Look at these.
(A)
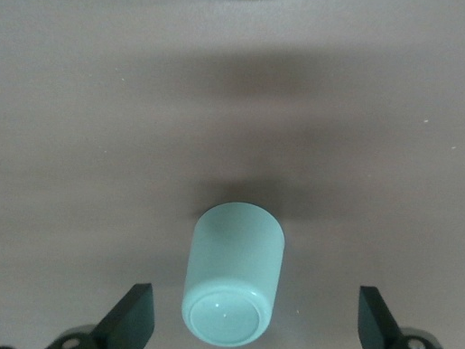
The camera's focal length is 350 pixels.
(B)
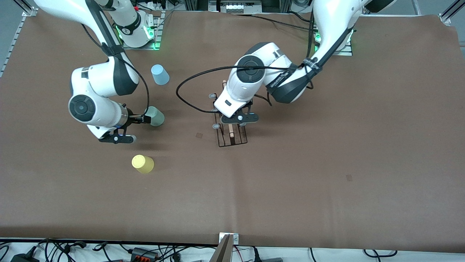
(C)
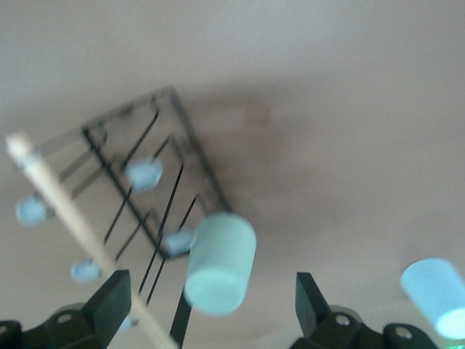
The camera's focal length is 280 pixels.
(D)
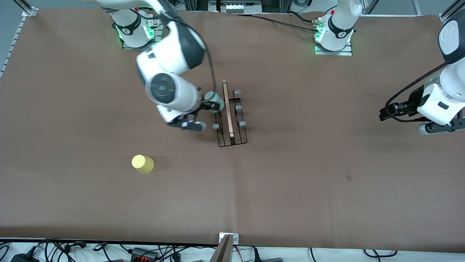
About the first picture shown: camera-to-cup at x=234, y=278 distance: 21.2 cm
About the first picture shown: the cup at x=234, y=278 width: 6.2 cm
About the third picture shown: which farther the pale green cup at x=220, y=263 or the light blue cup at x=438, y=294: The light blue cup
